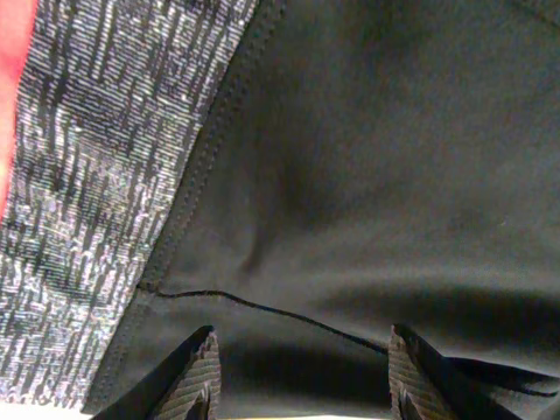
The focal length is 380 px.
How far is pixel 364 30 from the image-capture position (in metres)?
0.081

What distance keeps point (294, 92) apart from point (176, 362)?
0.063 m

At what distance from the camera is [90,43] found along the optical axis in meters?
0.080

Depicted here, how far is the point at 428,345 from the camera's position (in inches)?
3.05

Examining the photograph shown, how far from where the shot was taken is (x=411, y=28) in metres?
0.080

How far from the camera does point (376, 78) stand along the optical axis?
0.086 meters

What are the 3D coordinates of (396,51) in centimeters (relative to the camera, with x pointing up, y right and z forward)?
(3.5, 2.6, 8.3)

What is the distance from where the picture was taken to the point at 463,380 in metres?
0.063

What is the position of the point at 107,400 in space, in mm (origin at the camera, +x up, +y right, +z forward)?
(-69, -62, 141)

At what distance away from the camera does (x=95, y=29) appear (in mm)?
78

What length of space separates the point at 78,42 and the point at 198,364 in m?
0.070

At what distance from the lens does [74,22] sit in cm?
7.8

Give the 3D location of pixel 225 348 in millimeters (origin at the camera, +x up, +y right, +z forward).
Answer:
(-49, -19, 135)

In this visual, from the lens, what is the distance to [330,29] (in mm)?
81
